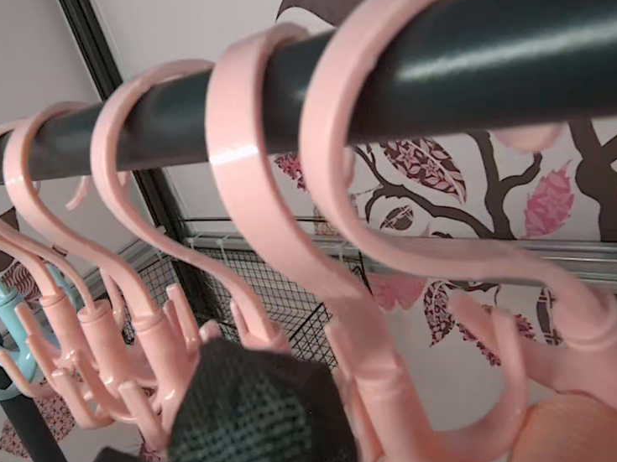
Depth to the spot at pixel 180,118, please. No need to be exact. approx. 12 centimeters
Where along the depth axis is the spot at pixel 43,48, counting from the camera? No need to be exact. approx. 75 centimeters
please estimate depth for the spot at pixel 512,94
No need to be exact. approx. 7 centimeters
hey which is further back, the spot at pixel 415,206 or the spot at pixel 11,44 the spot at pixel 11,44
